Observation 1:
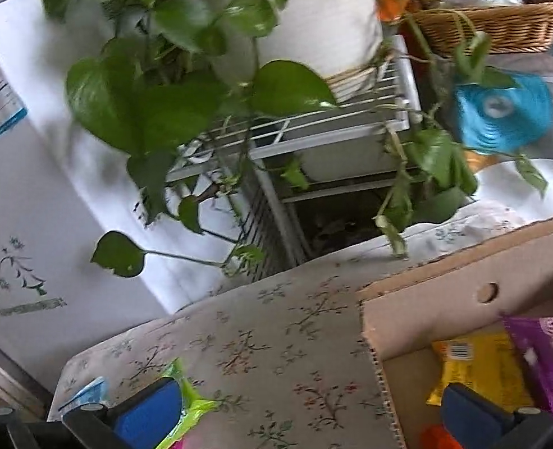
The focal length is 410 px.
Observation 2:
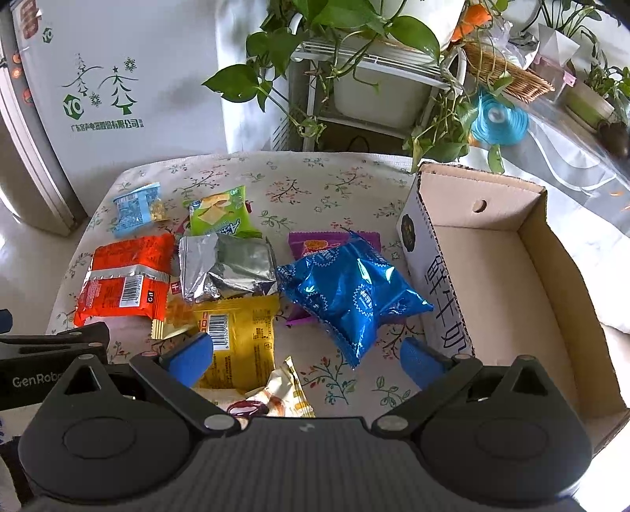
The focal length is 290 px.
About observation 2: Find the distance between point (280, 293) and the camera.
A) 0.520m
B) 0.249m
B
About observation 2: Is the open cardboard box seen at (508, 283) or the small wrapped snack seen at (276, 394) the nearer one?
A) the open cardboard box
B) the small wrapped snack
B
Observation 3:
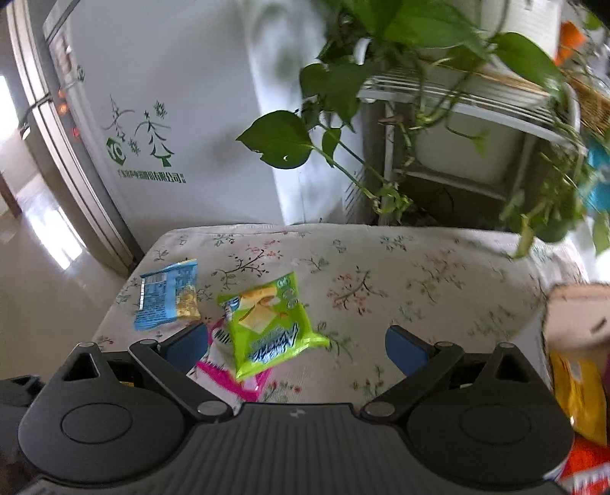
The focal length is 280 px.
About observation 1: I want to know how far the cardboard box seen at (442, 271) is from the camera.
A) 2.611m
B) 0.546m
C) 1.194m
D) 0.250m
D
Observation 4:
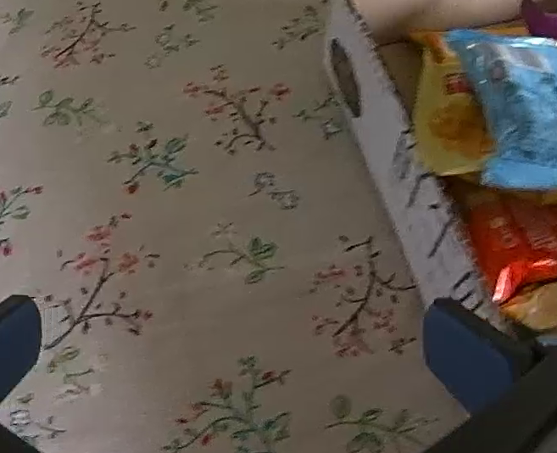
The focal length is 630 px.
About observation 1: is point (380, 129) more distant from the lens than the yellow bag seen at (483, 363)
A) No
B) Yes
B
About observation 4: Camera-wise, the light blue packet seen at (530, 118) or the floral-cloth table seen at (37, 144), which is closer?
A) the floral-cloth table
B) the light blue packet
B
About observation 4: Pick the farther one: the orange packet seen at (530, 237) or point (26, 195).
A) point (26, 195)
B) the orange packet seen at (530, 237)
A
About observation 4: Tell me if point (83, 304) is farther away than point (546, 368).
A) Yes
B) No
A
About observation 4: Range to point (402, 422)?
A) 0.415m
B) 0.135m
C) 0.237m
C
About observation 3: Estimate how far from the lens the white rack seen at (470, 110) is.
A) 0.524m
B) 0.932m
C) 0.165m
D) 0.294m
C
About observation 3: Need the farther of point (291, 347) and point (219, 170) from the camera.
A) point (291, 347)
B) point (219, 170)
B
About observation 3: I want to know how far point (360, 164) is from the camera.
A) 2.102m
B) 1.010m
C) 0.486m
C
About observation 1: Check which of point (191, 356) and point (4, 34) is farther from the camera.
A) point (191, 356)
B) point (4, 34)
A
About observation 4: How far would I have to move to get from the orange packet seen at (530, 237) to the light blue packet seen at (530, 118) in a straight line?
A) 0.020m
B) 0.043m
B
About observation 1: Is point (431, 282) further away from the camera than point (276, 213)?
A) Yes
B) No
B
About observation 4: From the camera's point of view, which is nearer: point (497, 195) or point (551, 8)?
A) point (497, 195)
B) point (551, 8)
A
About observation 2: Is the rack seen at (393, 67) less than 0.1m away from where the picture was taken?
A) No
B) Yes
A
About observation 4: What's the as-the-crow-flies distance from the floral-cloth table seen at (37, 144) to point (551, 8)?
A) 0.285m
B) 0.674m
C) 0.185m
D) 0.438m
A
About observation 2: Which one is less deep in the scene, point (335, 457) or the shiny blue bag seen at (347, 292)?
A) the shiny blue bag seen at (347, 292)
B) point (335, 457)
B
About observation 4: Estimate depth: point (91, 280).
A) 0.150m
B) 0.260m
B
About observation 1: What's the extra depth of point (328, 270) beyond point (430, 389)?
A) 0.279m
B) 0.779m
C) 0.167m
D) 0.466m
C
